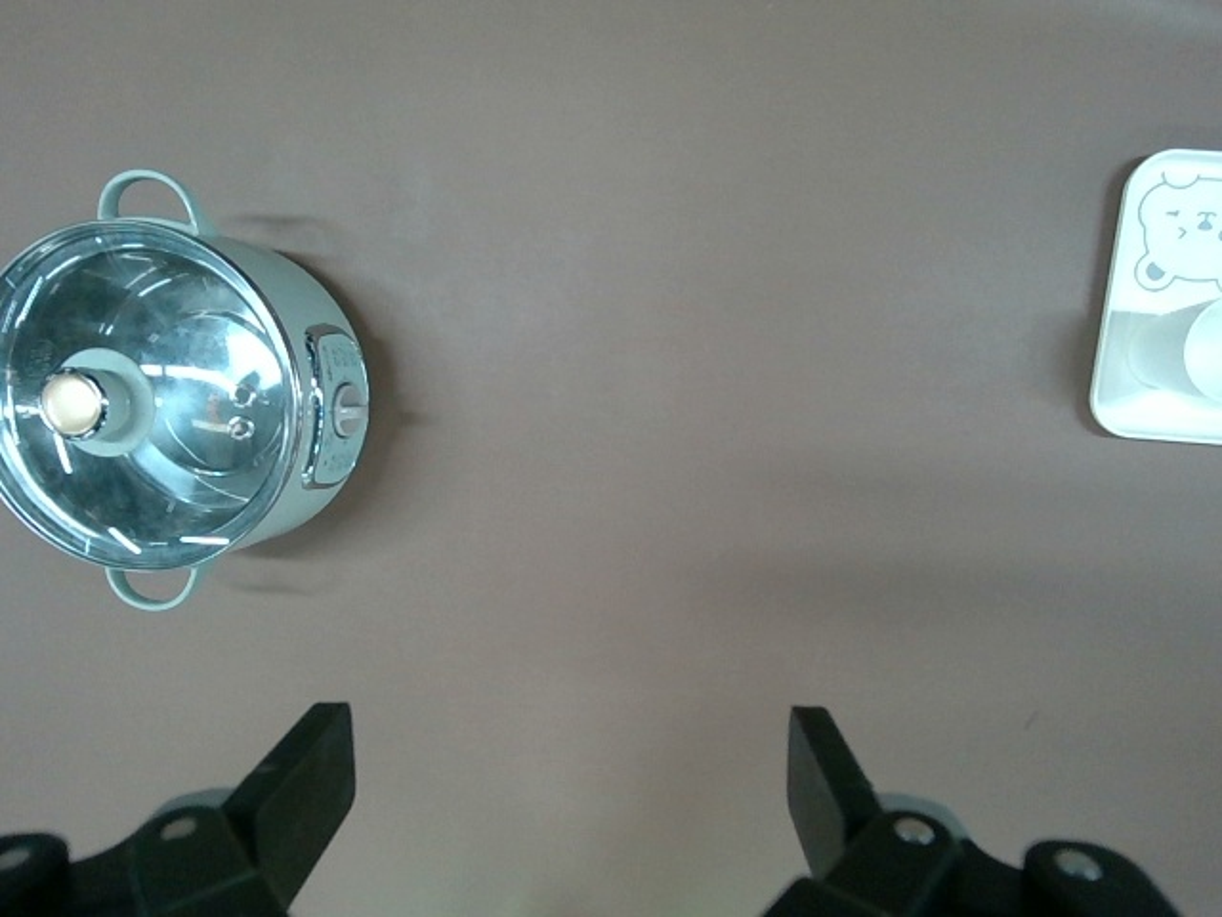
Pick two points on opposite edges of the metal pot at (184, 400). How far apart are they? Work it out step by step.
True span ≈ 26.4 cm
Edges: (28, 524), (290, 262)
Apparent span = √((290 − 28)² + (524 − 262)²) = 371 px
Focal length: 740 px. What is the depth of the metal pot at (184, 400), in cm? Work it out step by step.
Depth = focal length × true span ÷ apparent span = 740 × 26.4 ÷ 371 = 52.7 cm
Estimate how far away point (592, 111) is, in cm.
59.0
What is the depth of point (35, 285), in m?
0.50
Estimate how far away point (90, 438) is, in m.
0.46
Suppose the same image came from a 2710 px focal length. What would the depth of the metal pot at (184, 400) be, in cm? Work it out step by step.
Depth = focal length × true span ÷ apparent span = 2710 × 26.4 ÷ 371 = 192.8 cm
